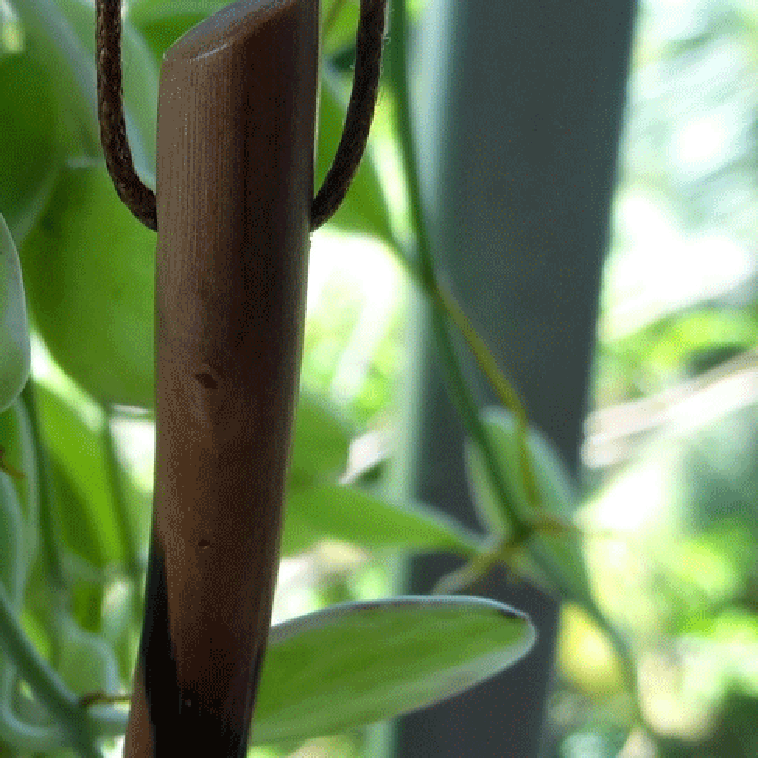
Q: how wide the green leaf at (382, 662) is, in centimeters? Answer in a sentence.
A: The real-world width of the green leaf at (382, 662) is close to 0.9 centimeters.
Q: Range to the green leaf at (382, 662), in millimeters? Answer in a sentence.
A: In this image, the depth of the green leaf at (382, 662) is roughly 134 millimeters.
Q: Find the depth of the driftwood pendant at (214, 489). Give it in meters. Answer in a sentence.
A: From where the picture was taken, the driftwood pendant at (214, 489) is about 0.116 meters away.
